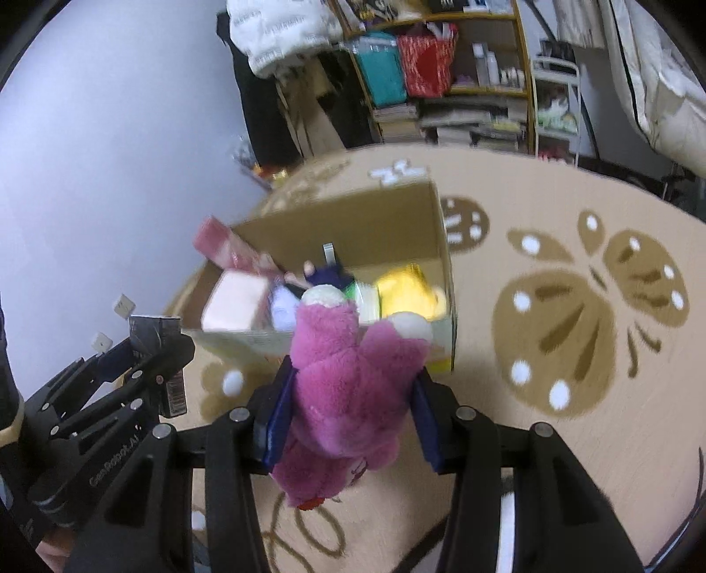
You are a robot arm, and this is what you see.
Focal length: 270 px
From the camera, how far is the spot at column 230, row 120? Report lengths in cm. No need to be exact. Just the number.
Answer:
102
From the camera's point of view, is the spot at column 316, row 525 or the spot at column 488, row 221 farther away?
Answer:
spot at column 488, row 221
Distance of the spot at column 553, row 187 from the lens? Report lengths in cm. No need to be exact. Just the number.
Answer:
32
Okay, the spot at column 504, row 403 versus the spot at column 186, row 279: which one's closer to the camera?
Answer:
spot at column 504, row 403
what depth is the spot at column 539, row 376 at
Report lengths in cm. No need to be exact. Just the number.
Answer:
20
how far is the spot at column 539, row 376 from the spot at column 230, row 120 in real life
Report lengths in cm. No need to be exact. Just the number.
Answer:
143
